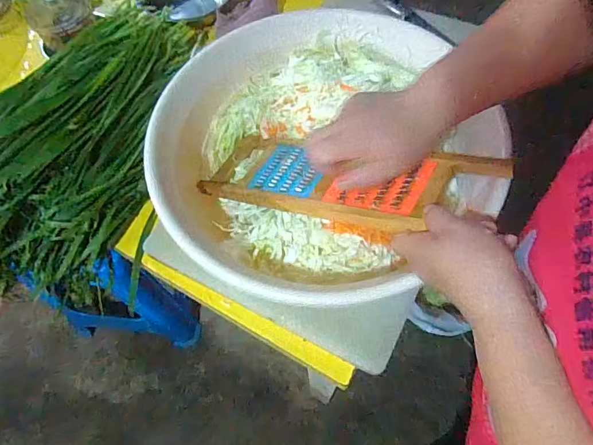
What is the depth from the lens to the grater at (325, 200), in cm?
46.4
